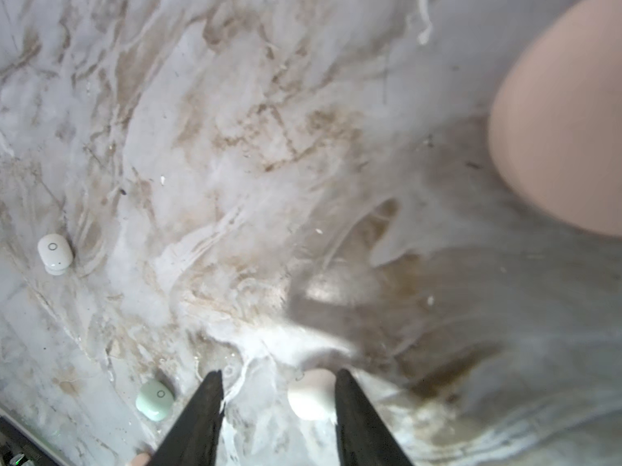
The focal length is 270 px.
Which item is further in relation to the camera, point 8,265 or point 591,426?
point 8,265

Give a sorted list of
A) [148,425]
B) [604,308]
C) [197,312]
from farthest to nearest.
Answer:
[148,425]
[197,312]
[604,308]

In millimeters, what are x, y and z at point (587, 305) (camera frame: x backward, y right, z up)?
(-78, 69, -17)

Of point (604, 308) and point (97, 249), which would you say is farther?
point (97, 249)

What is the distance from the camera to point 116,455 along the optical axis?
0.207 m

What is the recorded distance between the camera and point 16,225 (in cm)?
18.1

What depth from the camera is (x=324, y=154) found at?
0.297 ft

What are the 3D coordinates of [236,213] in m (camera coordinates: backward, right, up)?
(-0.108, -0.031, 0.008)

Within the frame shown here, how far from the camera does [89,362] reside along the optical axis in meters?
0.187

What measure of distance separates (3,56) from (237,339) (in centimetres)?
20.3

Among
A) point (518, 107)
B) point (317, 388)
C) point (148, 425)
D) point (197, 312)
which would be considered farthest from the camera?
point (148, 425)

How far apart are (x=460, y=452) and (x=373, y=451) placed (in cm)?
5.6

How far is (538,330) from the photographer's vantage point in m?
0.083

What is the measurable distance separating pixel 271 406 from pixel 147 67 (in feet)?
0.494

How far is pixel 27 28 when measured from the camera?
12.5cm

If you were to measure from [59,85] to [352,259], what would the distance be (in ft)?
0.555

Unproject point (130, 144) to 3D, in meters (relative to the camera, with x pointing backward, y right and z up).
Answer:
(-0.120, -0.086, 0.039)

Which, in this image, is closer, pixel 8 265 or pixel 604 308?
pixel 604 308

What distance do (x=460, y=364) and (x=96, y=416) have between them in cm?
26.7

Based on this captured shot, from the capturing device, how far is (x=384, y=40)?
78 millimetres

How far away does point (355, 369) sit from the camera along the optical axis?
0.351 ft

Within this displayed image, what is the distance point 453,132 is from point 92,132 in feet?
0.521

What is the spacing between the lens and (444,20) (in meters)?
0.072
